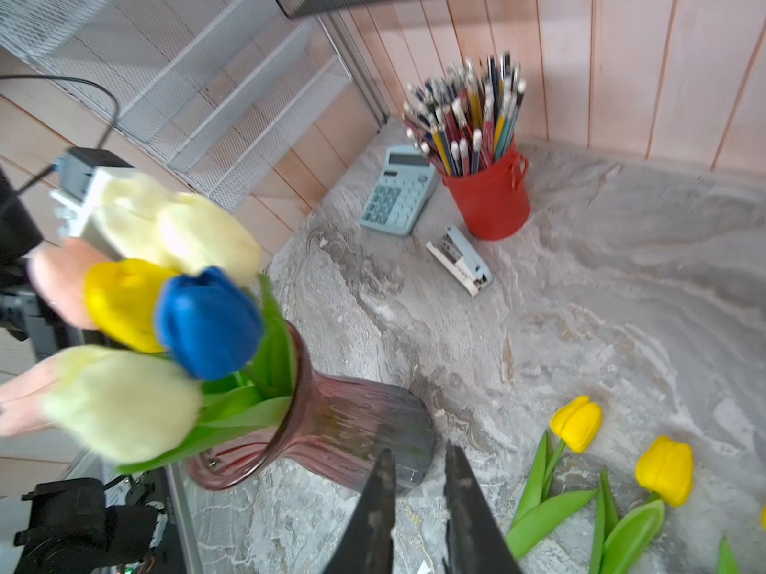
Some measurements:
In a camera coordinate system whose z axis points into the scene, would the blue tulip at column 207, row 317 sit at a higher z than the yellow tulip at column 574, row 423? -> No
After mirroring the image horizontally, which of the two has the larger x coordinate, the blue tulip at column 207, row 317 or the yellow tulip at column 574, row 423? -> The blue tulip
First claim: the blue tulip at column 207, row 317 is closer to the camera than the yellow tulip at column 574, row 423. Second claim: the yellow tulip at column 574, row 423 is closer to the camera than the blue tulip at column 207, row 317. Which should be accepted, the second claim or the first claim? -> The first claim
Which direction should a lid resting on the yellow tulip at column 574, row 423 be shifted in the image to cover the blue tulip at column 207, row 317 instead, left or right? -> Left
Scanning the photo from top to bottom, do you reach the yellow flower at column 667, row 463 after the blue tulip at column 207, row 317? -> Yes
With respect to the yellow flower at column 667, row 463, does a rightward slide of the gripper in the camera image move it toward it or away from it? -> Toward it
